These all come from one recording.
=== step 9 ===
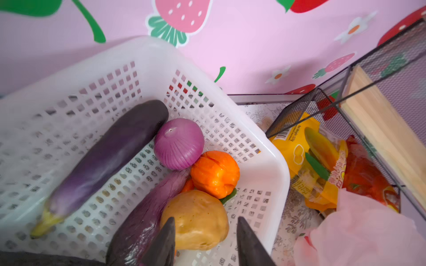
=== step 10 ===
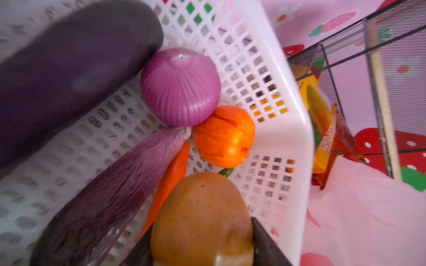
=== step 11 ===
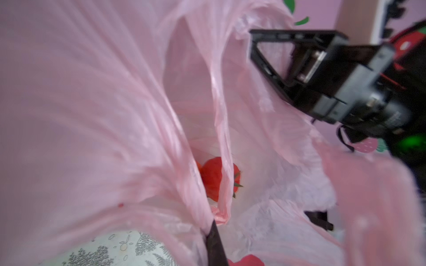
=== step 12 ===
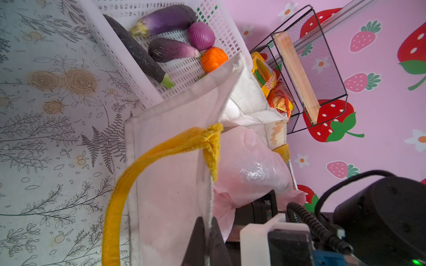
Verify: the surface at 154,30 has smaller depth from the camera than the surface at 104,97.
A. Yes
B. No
B
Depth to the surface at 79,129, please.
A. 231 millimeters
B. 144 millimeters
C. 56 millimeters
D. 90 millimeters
A
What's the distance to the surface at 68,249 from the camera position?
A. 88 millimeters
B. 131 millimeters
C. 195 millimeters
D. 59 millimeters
C
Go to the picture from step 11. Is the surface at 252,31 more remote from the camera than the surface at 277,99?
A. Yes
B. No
B
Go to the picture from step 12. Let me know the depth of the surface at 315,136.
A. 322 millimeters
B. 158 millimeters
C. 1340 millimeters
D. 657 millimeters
D
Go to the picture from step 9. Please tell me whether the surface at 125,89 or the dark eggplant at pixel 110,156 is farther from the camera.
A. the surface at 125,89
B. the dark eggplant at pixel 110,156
A
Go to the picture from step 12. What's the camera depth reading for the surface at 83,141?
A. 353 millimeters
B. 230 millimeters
B
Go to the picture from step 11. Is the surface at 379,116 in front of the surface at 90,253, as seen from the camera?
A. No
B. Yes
B
